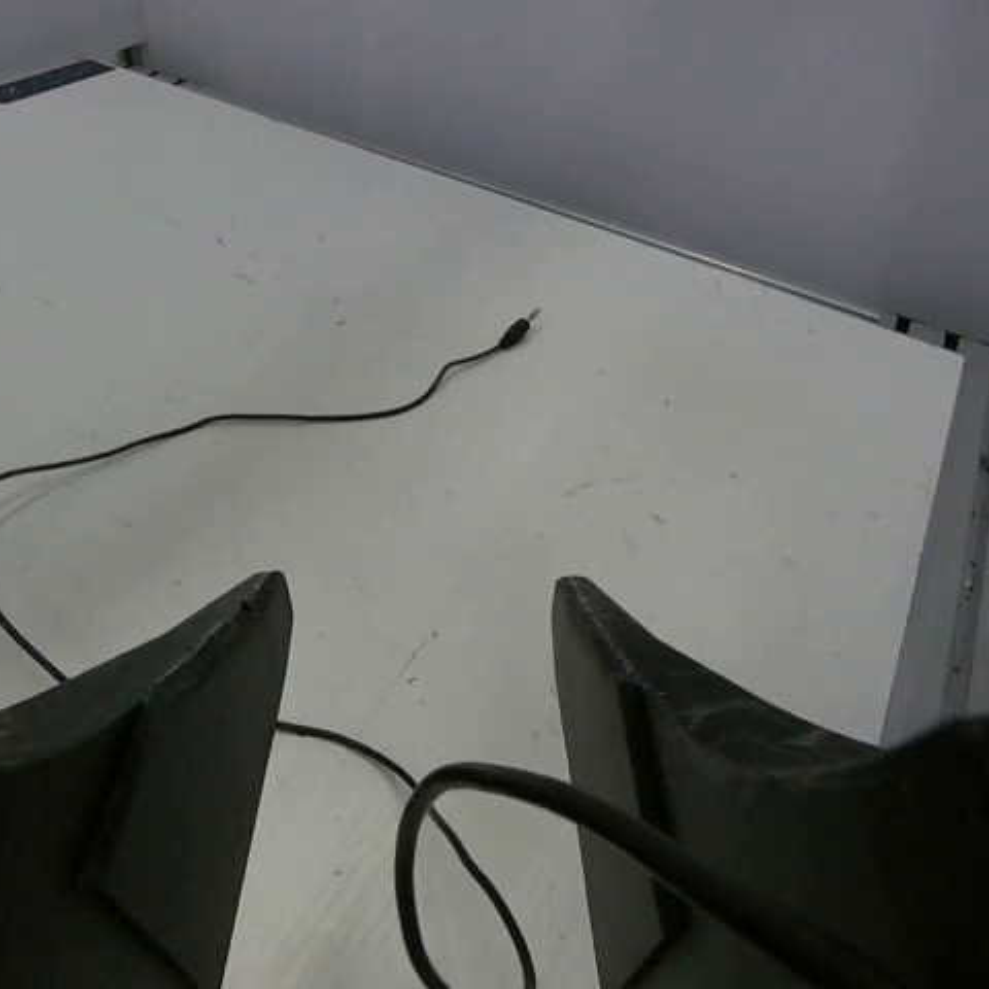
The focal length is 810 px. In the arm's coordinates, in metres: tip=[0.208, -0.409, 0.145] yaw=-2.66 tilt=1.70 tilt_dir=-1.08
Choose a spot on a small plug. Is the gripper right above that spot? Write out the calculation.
Small plug: pixel (518, 328)
Going straight down, the gripper lands at: (386, 879)
Error right in the image ≈ 0.051 m
Error up in the image ≈ 0.275 m
Image right, in the arm's axes = (cos(yaw), sin(yaw)) = (cos(-2.66), sin(-2.66)) = (-0.886, -0.463)
Image up, in the arm's axes = (-sin(yaw), cos(yaw)) = (0.463, -0.886)
Move = error right * image right + error up * image up = 0.051 * (-0.886, -0.463) + 0.275 * (0.463, -0.886) = (0.082, -0.267) m
New position = tip + move = (0.208, -0.409) + (0.082, -0.267) = (0.290, -0.676) m
Distance to move = sqrt(0.082^2 + (-0.267)^2) = 0.279 m
Lined up (within 0.02 m)? 0.279 >= 0.02, so no
